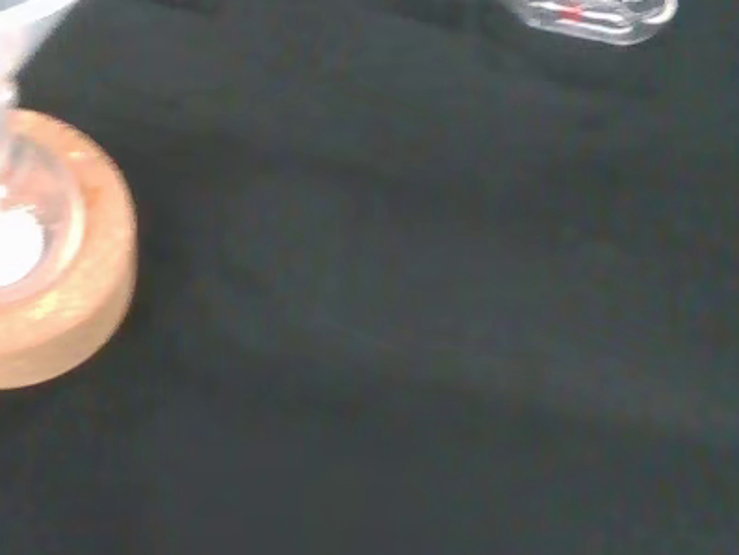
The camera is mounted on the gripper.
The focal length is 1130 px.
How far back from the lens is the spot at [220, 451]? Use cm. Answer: approx. 32.9 centimeters
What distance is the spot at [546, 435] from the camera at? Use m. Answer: approx. 0.352 meters
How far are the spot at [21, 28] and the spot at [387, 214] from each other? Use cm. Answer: approx. 17.9 centimeters
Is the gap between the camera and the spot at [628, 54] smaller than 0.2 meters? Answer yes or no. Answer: no
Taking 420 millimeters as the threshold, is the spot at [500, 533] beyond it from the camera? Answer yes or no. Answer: no
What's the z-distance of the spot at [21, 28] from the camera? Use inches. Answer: approx. 8.4 inches
